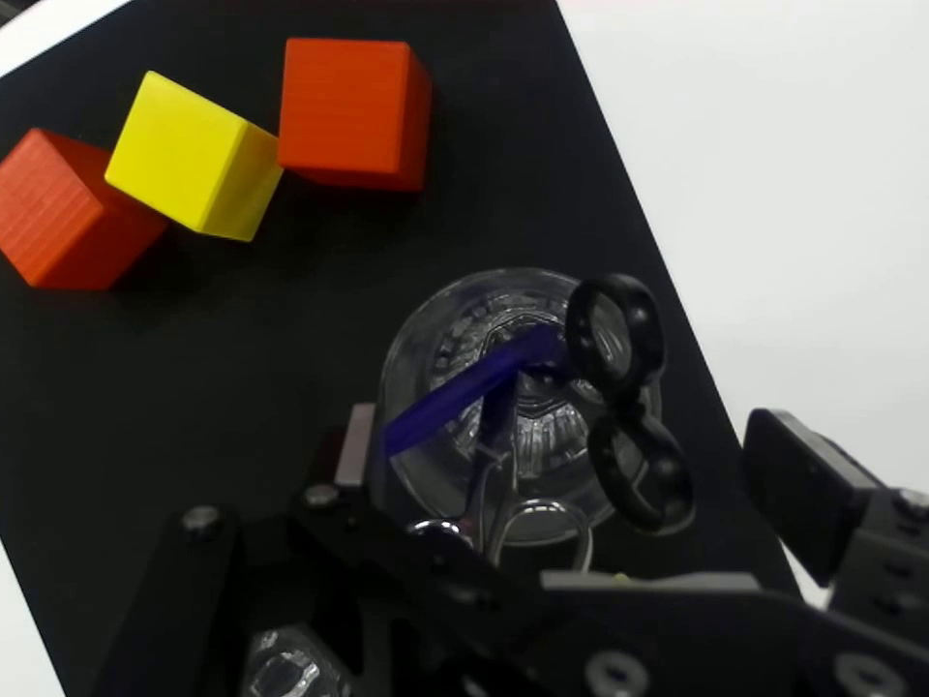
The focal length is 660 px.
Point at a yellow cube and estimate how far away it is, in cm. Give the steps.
Location: (194, 161)
Endpoints: (167, 216), (224, 109)
Size in the image = sqrt((224 - 167)^2 + (216 - 109)^2) = 121 px
Physical size: about 4.9 cm
Depth = focal length * physical size / size in the image = 660 * 4.9 / 121 = 26.7 cm
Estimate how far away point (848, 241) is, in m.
0.274
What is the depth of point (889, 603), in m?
0.083
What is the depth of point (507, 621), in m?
0.080
